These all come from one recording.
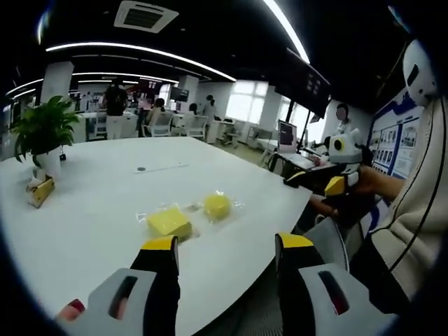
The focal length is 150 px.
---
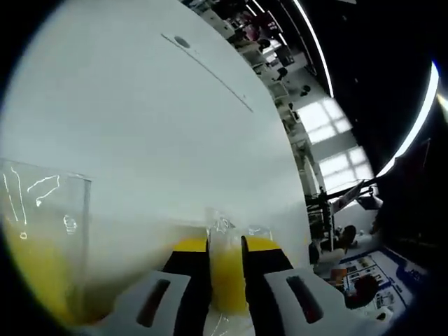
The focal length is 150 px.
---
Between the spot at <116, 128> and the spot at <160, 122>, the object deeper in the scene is the spot at <160, 122>.
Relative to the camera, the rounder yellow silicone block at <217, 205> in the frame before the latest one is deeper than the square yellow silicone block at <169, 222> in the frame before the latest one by 0.11 metres.
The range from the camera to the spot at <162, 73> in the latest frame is 0.14 metres.
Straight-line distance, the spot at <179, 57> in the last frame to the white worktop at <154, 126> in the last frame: 0.15 metres.
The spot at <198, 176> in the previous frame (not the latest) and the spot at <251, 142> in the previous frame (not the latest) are 4.69 metres apart.
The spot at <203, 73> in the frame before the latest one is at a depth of 5.36 metres.
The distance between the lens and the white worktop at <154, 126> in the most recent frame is 0.12 metres.
